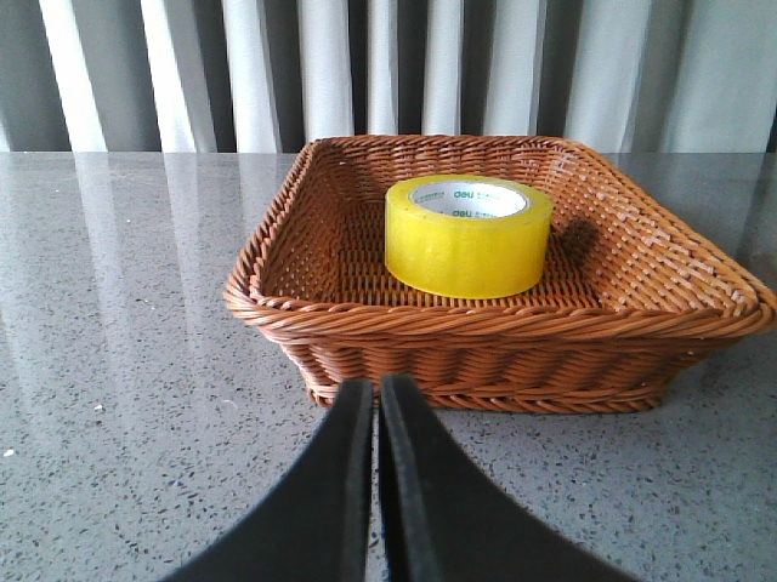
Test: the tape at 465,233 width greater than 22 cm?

No.

